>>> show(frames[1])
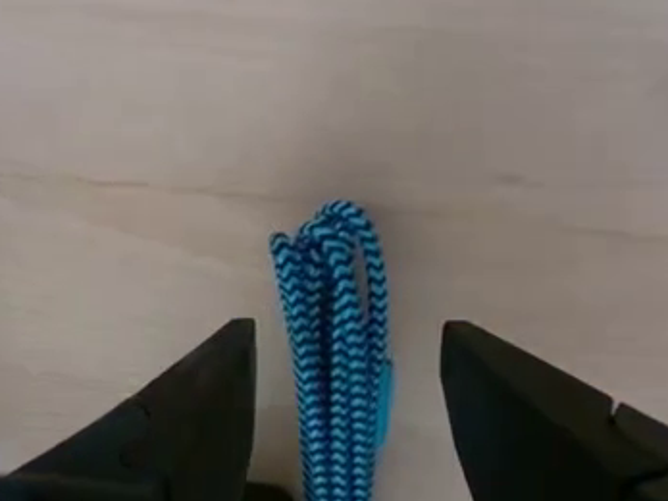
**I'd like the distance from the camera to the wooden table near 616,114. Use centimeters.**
Around 12.0 cm.

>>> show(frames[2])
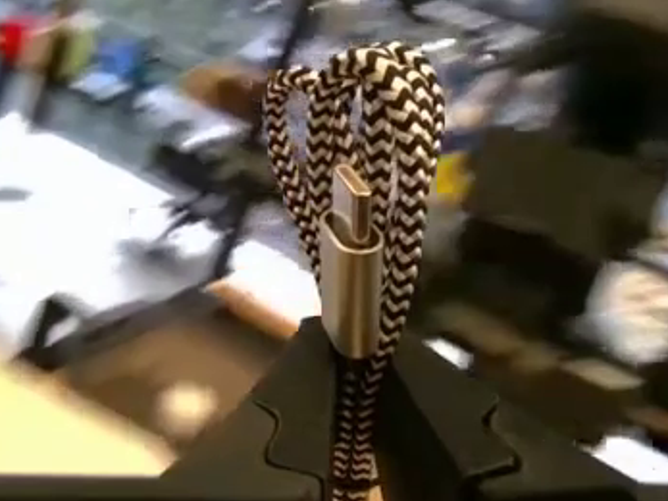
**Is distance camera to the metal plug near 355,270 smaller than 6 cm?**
no

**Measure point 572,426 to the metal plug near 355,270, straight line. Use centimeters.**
17.2 cm

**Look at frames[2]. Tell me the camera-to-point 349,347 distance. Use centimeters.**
8.8 cm from the camera.

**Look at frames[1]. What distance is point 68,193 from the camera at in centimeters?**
About 12.9 cm from the camera.

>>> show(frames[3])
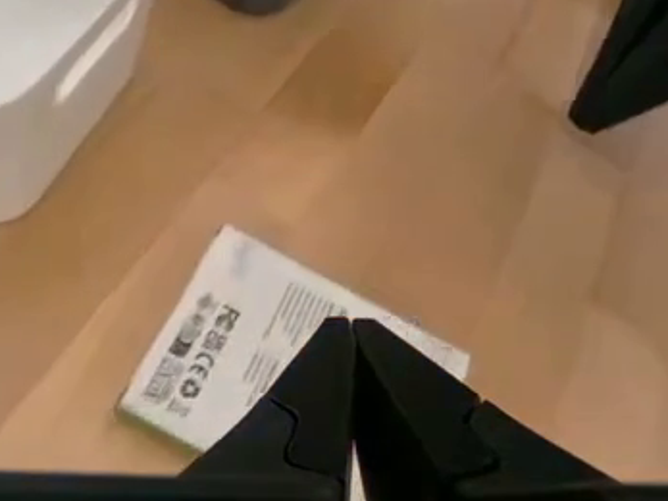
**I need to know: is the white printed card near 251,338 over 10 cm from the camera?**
yes

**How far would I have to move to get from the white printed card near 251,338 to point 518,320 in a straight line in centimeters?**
Roughly 13.5 cm in a straight line.

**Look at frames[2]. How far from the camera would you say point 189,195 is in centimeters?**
Roughly 358.3 cm.

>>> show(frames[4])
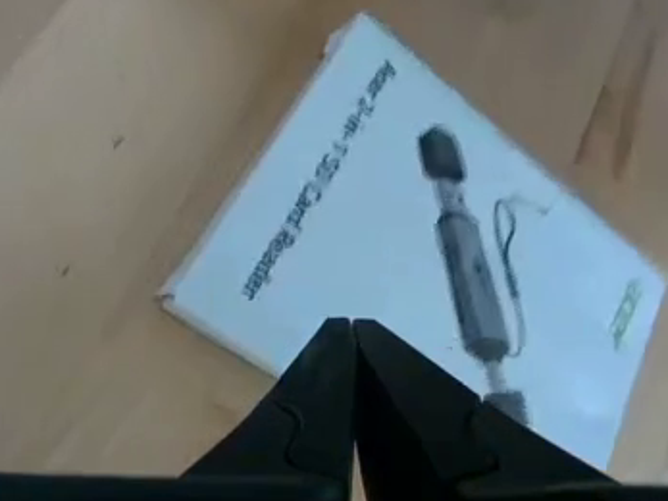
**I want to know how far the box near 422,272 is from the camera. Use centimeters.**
Looks like 15.0 cm.

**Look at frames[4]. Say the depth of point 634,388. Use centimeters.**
Its depth is about 18.9 cm.

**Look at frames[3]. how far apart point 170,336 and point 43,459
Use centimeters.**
Approximately 5.9 cm.

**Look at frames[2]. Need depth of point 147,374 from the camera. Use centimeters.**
61.4 cm.

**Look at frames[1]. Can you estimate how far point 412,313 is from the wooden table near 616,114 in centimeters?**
~5.4 cm

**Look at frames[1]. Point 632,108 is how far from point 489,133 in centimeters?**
approx 2.6 cm

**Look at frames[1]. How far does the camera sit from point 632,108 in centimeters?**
I'd say 11.9 cm.

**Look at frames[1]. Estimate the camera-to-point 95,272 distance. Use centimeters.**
Looks like 13.3 cm.

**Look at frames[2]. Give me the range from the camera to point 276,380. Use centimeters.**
Somewhere near 8.0 cm.

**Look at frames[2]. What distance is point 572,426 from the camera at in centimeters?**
It's roughly 22.5 cm from the lens.

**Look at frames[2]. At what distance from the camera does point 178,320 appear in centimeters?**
It's 73.7 cm away.

